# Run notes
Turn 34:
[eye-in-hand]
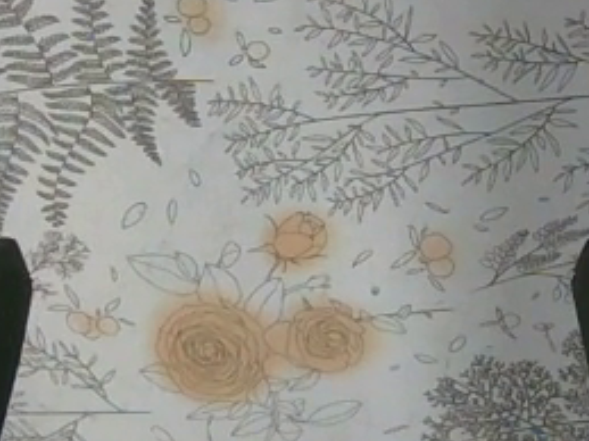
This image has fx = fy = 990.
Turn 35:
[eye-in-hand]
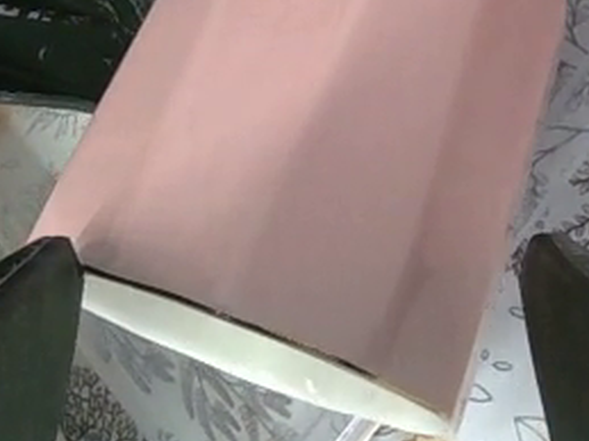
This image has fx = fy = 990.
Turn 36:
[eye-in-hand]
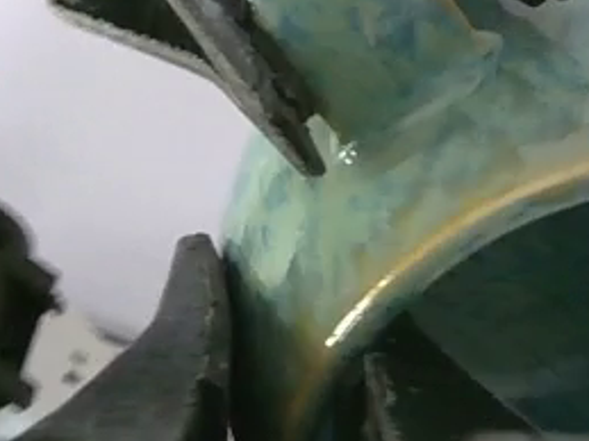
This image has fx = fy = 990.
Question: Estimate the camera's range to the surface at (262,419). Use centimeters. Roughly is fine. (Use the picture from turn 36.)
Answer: Relative to the camera, the surface at (262,419) sits at a depth of 8 centimeters.

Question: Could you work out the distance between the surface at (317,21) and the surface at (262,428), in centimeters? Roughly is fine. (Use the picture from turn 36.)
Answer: Measured in 3D, the distance from the surface at (317,21) to the surface at (262,428) is 4 centimeters.

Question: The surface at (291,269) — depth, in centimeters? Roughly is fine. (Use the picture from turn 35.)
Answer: The surface at (291,269) appears at a camera distance of 15 centimeters.

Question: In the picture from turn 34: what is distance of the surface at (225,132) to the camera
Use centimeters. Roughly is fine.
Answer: The surface at (225,132) is at a depth of 31 centimeters.

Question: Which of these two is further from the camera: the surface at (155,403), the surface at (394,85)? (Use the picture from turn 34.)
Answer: Between the surface at (155,403) and the surface at (394,85), the greater distance from the camera belongs to the surface at (155,403).

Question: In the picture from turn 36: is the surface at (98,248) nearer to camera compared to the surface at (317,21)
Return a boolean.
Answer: False

